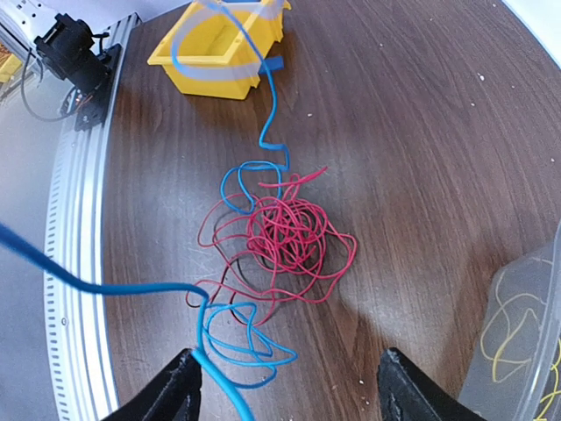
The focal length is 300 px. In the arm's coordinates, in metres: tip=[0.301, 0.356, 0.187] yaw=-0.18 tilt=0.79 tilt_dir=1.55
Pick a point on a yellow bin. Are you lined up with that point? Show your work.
Yellow bin: at (215, 44)
Going straight down, the gripper lands at: (320, 336)
Error right in the image ~ -0.126 m
Error up in the image ~ 0.385 m
Image right, in the arm's axes = (cos(yaw), sin(yaw)) = (cos(-0.18), sin(-0.18)) = (0.984, -0.179)
Image up, in the arm's axes = (-sin(yaw), cos(yaw)) = (0.179, 0.984)
Move = error right * image right + error up * image up = -0.126 * (0.984, -0.179) + 0.385 * (0.179, 0.984) = (-0.055, 0.401) m
Goal = tip + move = (0.301, 0.356) + (-0.055, 0.401) = (0.246, 0.757) m
Length of the move = sqrt((-0.055)**2 + 0.401**2) = 0.405 m
Lined up (within 0.02 m)? 0.405 >= 0.02, so no
